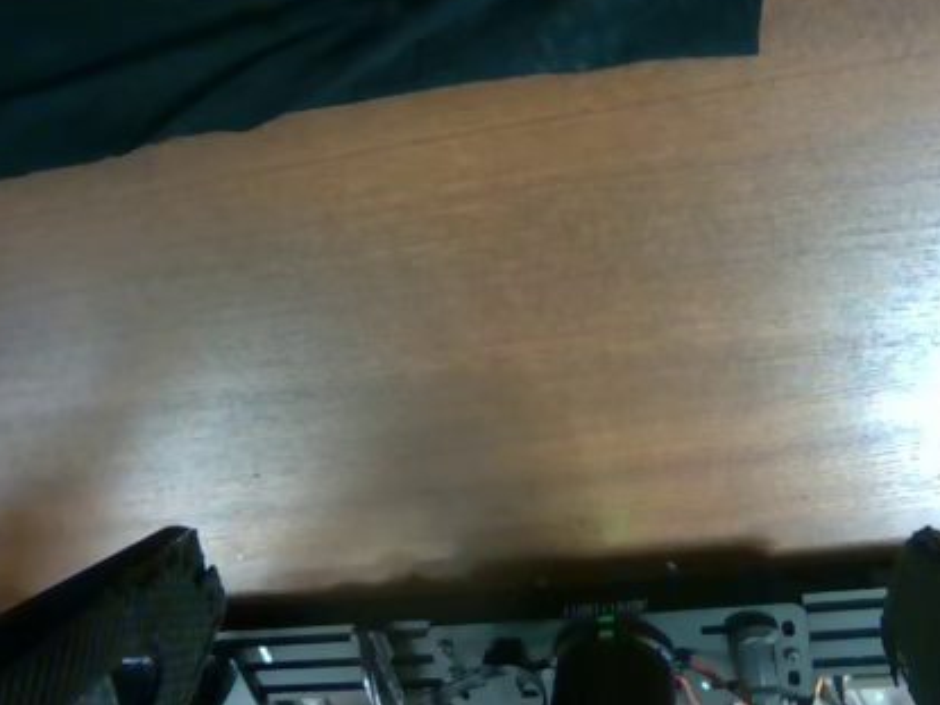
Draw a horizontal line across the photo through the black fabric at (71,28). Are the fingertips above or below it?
below
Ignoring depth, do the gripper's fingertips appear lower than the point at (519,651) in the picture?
no
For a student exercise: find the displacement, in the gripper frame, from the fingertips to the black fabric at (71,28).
20.6 centimetres to the left, 4.7 centimetres up, 25.6 centimetres forward
